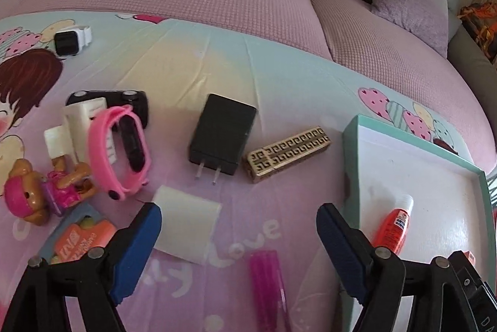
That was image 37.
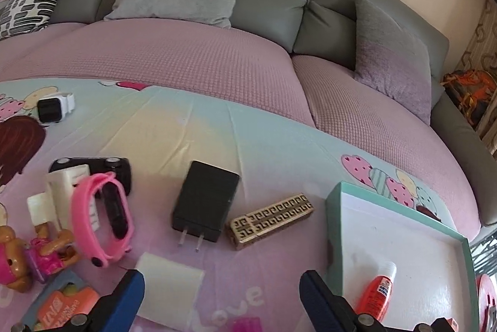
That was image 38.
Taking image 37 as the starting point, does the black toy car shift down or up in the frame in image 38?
Down.
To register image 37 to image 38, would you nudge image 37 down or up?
Down.
